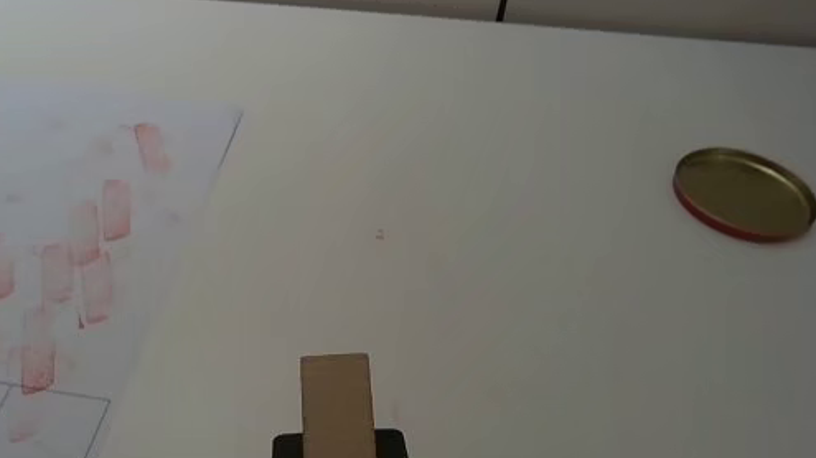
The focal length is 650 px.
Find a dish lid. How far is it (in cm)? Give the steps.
Position in the image: (744, 193)
Edge pixels: (675, 172), (814, 219)
Size in the image = sqrt((814 - 675)^2 + (219 - 172)^2) = 147 px
True size ≈ 6.6 cm
Depth = focal length * true size / size in the image = 650 * 6.6 / 147 = 29.2 cm
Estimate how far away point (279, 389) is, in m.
0.257
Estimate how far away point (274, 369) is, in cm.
26.1
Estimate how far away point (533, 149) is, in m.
0.335
